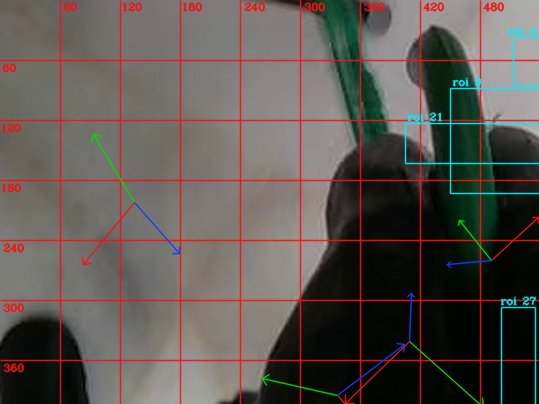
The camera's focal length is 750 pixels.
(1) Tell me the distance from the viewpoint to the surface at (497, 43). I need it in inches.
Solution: 24.7 in
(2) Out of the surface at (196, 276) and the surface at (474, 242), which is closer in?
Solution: the surface at (474, 242)
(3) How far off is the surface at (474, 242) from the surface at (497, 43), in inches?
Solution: 23.8 in
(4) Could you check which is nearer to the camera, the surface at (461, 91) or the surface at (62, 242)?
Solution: the surface at (461, 91)
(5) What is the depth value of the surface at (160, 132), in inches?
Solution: 26.4 in
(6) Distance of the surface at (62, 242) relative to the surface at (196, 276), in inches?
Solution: 4.9 in
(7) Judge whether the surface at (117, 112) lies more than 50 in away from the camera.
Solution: no
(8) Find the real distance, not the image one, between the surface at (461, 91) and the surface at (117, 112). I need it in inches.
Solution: 24.5 in
